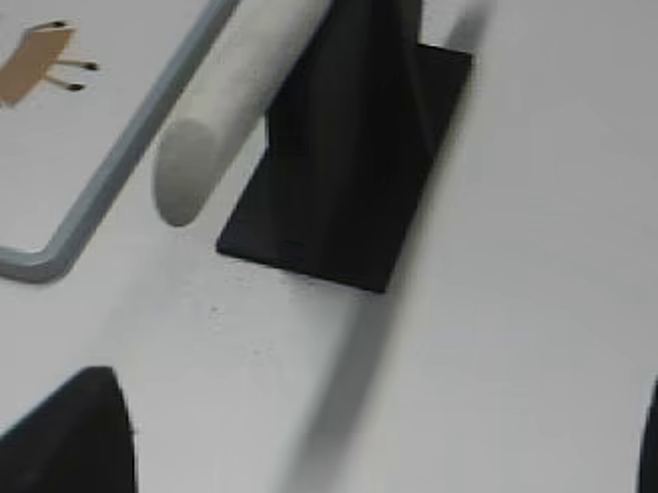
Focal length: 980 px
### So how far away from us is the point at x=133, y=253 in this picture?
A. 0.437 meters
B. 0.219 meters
A

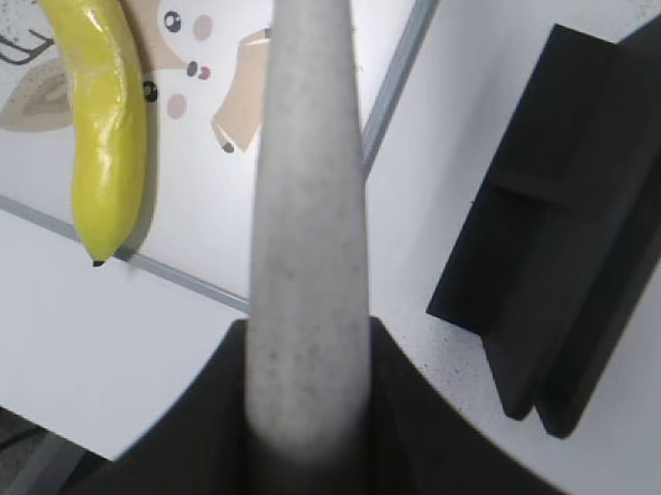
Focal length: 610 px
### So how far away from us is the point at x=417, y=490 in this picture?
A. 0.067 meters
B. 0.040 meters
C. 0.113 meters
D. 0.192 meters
A

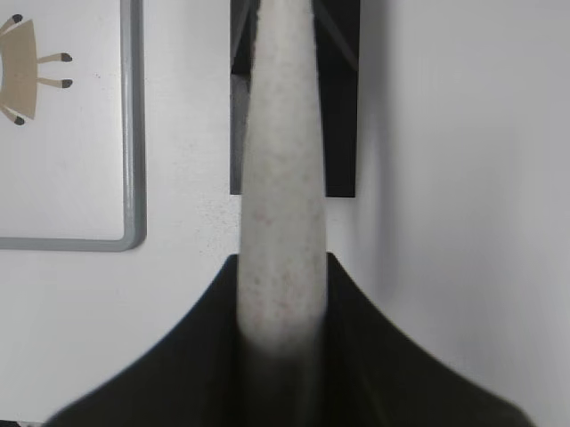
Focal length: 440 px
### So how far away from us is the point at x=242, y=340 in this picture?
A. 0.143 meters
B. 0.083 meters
B

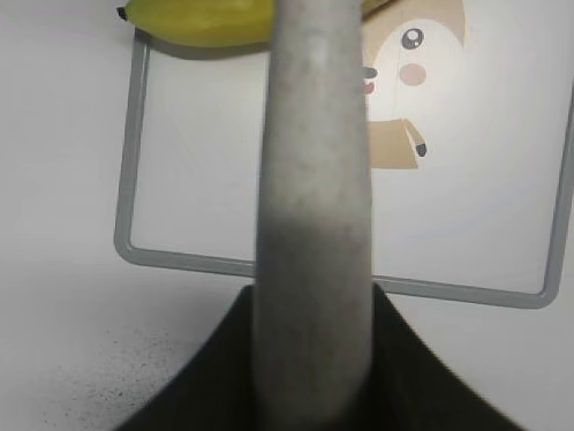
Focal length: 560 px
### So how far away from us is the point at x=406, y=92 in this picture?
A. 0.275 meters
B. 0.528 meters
A

